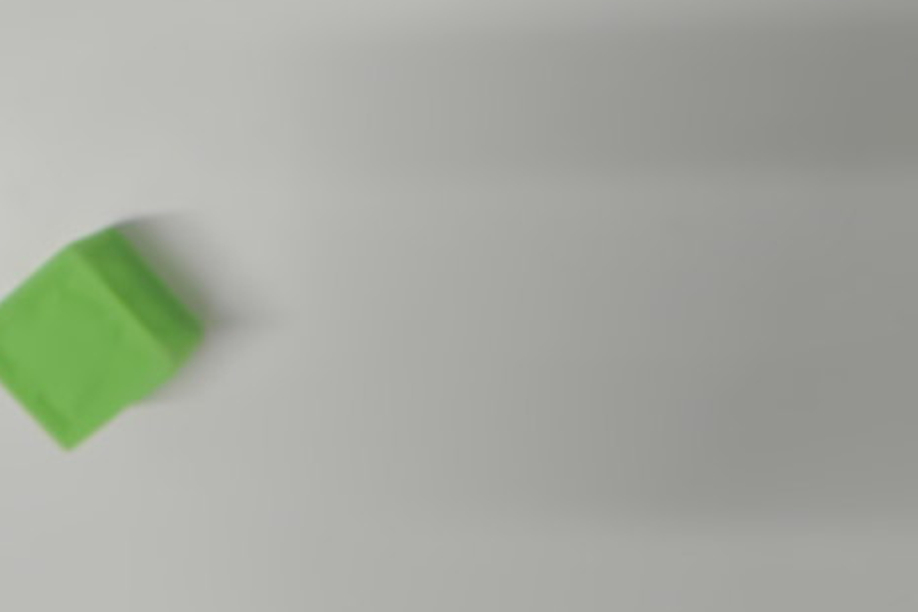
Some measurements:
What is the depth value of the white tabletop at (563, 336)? From the lens, the white tabletop is about 40.2 centimeters away.
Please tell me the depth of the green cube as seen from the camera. Relative to the camera, the green cube sits at a depth of 35.5 centimeters.
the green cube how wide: To fit around the green cube, the fingers should spread 7.8 centimeters.
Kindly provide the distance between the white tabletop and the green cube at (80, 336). In the real scene, the white tabletop and the green cube are separated by 18.5 centimeters, point to point.
